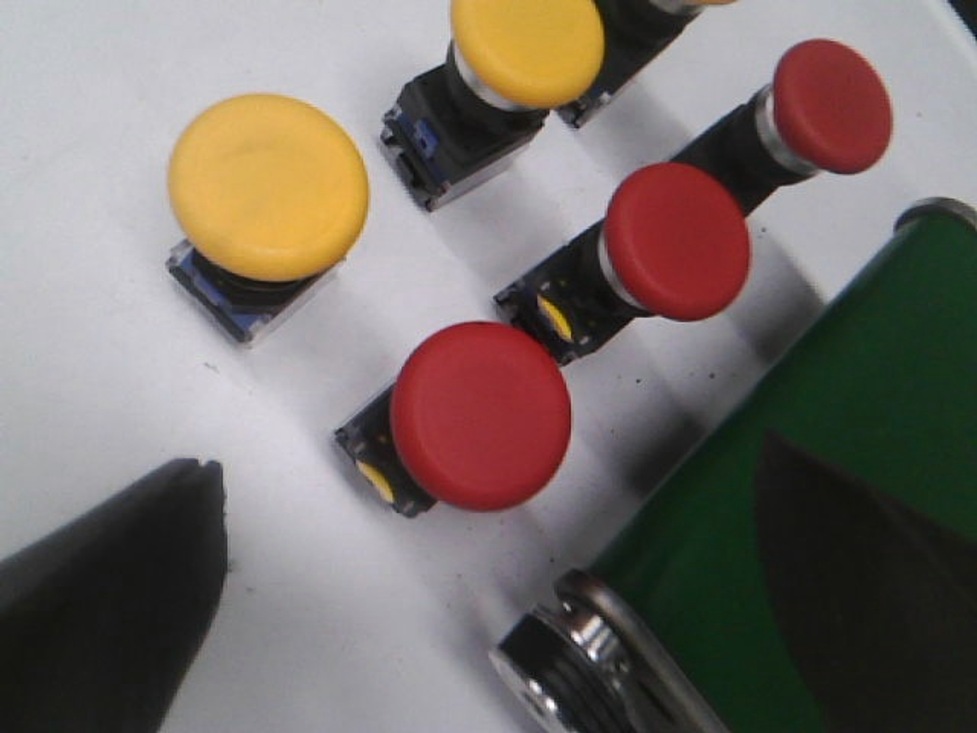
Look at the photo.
<question>How far forward must the end effector still travel before its fingertips draw level with the yellow button near [269, 190]?
[A] 5.1 cm [B] 17.6 cm [C] 9.5 cm</question>
<answer>A</answer>
<question>How far away along the pointing direction is the red button near [480, 403] from the gripper fingertips?
[A] 7.3 cm [B] 4.3 cm</question>
<answer>B</answer>
<question>Which direction and how far sideways to align the fingertips with the yellow button near [269, 190]?
[A] right: 4.2 cm [B] left: 4.2 cm</question>
<answer>B</answer>
<question>quick one: wrist camera frame, up or down for the fingers to point at the yellow button near [269, 190]
[A] up [B] down</question>
<answer>A</answer>
<question>how far left or right do the fingers have to go to be in line with the red button near [480, 403]</question>
<answer>left: 0.1 cm</answer>
